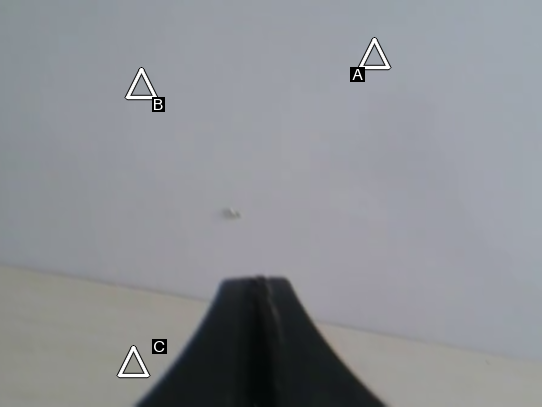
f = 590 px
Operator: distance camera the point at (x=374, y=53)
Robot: approximately 64.4 cm
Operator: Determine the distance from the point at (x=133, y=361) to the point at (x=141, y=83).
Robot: approximately 28.5 cm
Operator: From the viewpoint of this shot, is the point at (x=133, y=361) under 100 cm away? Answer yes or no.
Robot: yes
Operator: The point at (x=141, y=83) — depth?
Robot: approximately 62.2 cm
